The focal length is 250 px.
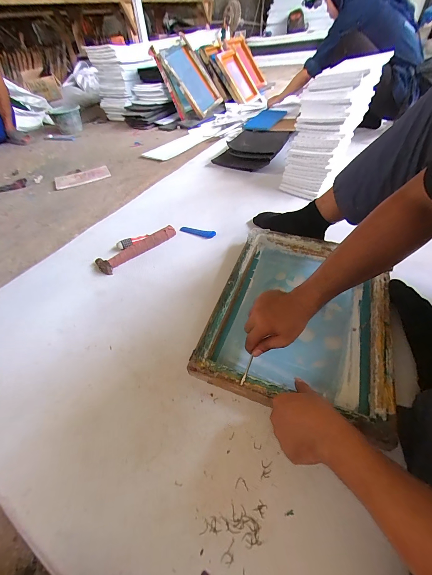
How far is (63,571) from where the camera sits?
334 mm

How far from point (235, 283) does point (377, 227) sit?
0.304 metres

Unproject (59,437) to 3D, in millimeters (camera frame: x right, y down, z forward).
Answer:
(-270, 259, 436)

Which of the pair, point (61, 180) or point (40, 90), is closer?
point (61, 180)

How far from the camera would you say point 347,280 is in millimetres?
428

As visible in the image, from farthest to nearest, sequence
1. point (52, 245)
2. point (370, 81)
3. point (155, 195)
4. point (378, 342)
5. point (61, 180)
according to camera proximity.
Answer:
1. point (61, 180)
2. point (155, 195)
3. point (52, 245)
4. point (370, 81)
5. point (378, 342)

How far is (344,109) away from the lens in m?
0.709

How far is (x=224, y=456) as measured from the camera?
407 millimetres

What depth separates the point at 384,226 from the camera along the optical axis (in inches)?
15.74

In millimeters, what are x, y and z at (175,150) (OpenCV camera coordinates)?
(-237, -804, 1477)

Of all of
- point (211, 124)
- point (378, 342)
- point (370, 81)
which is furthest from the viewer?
point (211, 124)

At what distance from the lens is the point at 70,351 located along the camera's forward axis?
55.7 cm

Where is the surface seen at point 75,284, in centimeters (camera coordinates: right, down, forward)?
(-38.8, -0.9, 70.0)

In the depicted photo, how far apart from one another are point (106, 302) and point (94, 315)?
4.5cm

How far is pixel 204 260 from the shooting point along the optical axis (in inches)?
30.12

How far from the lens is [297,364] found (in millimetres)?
506

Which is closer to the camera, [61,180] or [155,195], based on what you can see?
[155,195]

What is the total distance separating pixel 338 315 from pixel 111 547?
21.89 inches

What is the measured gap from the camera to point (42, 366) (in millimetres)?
532

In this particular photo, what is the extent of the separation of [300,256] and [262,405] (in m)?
0.407

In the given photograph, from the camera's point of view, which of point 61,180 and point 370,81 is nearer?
point 370,81

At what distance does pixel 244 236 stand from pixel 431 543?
71.5cm

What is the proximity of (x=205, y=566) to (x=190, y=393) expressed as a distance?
224 mm
